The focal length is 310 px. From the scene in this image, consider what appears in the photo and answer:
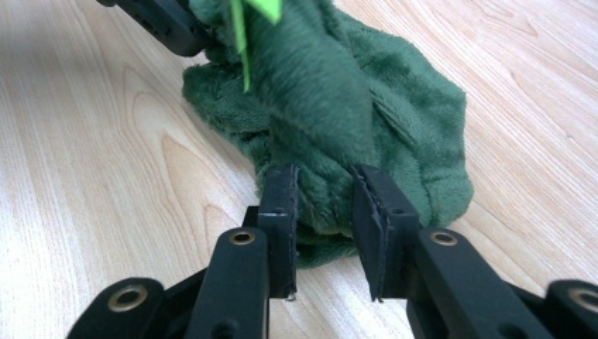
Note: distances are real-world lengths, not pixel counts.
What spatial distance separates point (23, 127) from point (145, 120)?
0.250 feet

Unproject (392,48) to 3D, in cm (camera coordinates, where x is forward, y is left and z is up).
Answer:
(15.3, -4.7, 6.0)

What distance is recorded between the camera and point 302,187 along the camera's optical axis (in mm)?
106

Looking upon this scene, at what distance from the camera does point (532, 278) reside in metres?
0.155

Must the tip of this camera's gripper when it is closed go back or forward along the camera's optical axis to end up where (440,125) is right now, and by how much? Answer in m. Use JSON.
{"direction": "forward", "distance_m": 0.027}

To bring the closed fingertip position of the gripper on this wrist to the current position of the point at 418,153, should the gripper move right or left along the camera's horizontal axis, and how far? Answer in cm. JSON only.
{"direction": "right", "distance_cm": 4.3}

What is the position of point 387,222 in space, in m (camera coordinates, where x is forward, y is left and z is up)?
(0.073, -0.021, -0.013)

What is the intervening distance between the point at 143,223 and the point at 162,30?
3.99 inches

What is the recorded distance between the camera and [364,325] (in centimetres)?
14.4

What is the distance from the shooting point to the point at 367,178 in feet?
0.303

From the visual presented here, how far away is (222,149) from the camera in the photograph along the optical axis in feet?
0.617

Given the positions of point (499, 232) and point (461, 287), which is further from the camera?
point (499, 232)

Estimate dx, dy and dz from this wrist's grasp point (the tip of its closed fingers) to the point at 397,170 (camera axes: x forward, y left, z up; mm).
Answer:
(18, -33, 6)

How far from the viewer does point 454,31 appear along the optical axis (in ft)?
0.788

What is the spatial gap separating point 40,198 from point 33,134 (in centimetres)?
4.8

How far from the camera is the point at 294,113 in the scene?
106 mm

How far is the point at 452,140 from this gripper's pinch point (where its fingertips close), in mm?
69

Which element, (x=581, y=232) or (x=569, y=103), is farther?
(x=569, y=103)

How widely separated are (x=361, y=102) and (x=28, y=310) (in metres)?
0.179

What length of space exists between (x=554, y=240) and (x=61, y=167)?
28.3cm

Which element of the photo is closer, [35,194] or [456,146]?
[456,146]

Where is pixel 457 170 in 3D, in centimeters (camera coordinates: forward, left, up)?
(13.6, -7.1, 0.0)

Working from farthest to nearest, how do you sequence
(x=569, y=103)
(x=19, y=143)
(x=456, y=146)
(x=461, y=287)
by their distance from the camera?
(x=569, y=103), (x=19, y=143), (x=456, y=146), (x=461, y=287)

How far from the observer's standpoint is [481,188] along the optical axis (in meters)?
0.178

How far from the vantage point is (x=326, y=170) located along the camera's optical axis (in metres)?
0.104

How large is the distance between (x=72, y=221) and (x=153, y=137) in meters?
0.063

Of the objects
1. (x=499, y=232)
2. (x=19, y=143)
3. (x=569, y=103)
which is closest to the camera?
(x=499, y=232)
